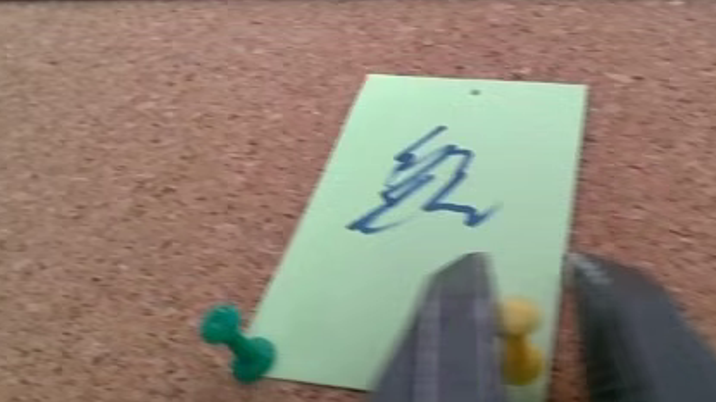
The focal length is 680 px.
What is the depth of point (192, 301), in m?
0.12
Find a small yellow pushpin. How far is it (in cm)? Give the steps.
Position in the image: (520, 316)
Edge pixels: (519, 298), (523, 383)
Span in the image = √((523 - 519)² + (383 - 298)²) = 85 px
Physical span ≈ 1.4 cm
Depth = focal length · physical span / span in the image = 680 · 1.4 / 85 = 11.2 cm
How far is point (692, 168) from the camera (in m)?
0.13
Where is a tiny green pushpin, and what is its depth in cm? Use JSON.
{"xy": [219, 328], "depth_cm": 10.4}
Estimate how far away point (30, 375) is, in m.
0.12
